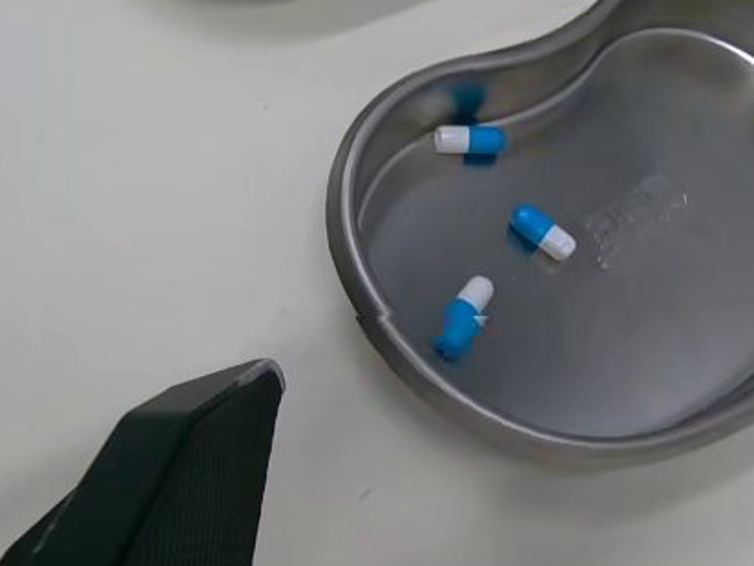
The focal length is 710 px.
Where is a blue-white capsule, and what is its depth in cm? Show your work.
Pixel: (455, 139)
Endpoints: (435, 140), (506, 140)
Span in the image = 506 − 435 = 71 px
Actual span ≈ 2.1 cm
Depth = focal length × actual span ÷ span in the image = 710 × 2.1 ÷ 71 = 21.0 cm
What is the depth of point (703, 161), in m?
0.219
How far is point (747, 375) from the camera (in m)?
0.191
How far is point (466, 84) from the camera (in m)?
0.188
